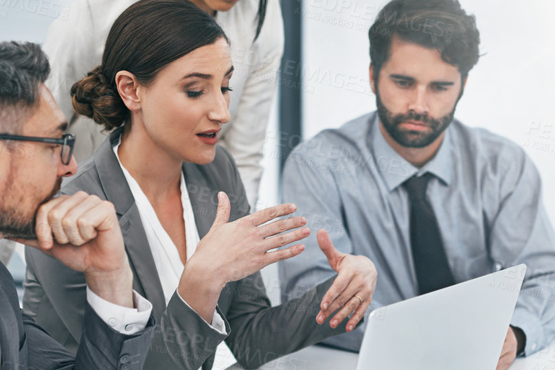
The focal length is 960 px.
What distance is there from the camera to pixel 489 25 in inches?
150

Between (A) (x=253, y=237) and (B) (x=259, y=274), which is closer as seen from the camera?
(A) (x=253, y=237)

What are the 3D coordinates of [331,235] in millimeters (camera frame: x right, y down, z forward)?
(146, 138, 2589)

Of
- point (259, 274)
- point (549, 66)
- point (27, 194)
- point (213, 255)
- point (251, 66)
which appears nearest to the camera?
point (27, 194)

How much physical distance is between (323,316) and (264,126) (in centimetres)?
119

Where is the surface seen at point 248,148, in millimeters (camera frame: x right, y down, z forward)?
(-92, -114, 3013)

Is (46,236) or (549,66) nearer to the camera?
(46,236)

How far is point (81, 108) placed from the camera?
219cm

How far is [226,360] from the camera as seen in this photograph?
4329mm

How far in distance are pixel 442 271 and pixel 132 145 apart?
45.4 inches

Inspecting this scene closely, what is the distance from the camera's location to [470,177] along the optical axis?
2.82 metres

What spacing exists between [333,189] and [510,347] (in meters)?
0.79

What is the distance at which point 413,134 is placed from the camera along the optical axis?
2.84 m

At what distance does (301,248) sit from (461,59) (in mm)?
1335

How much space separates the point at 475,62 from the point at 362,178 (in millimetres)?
739

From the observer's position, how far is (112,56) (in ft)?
7.04

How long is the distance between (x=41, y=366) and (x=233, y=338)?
0.51m

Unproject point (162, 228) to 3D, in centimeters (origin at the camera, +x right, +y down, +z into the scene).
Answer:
(-26, 10, 213)

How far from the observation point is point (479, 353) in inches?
67.0

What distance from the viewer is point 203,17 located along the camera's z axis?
2139mm

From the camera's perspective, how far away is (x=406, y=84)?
2.82m

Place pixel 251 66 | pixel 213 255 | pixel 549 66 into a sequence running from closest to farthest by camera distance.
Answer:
pixel 213 255
pixel 251 66
pixel 549 66

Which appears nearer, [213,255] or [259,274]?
[213,255]
